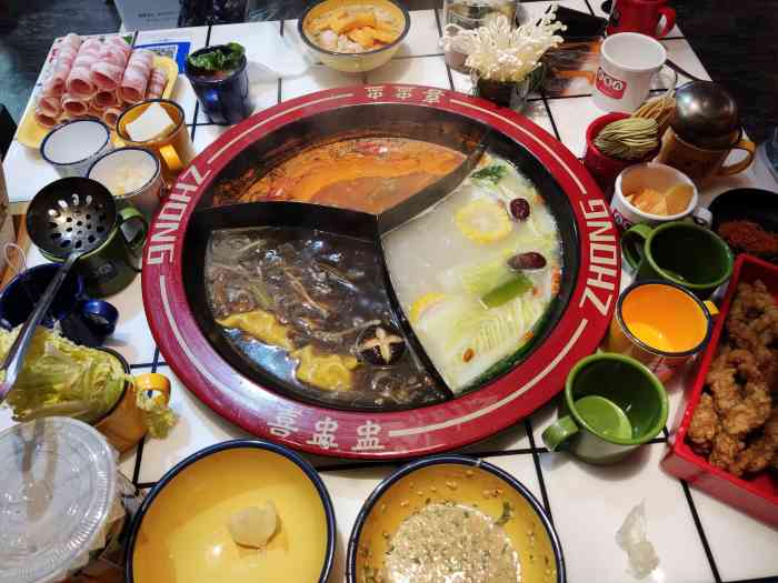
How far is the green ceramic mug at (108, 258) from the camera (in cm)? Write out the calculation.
Edge pixels: (146, 219), (86, 290)
Actual span ≈ 9.3 cm
Span in the image = √((146 - 86)² + (290 - 219)²) = 93 px
Focal length ≈ 560 px
Depth = focal length · actual span / span in the image = 560 · 9.3 / 93 = 56.0 cm
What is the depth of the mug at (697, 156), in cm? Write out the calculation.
Edge pixels: (658, 152), (751, 163)
Actual span ≈ 9.8 cm
Span in the image = √((751 - 658)² + (163 - 152)²) = 94 px
Depth = focal length · actual span / span in the image = 560 · 9.8 / 94 = 58.4 cm
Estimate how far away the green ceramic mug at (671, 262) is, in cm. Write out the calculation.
Edge pixels: (621, 237), (732, 269)
Actual span ≈ 10.5 cm
Span in the image = √((732 - 621)² + (269 - 237)²) = 116 px
Depth = focal length · actual span / span in the image = 560 · 10.5 / 116 = 50.7 cm
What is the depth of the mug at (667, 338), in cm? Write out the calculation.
Edge pixels: (616, 302), (703, 348)
Actual span ≈ 8.6 cm
Span in the image = √((703 - 616)² + (348 - 302)²) = 98 px
Depth = focal length · actual span / span in the image = 560 · 8.6 / 98 = 49.1 cm
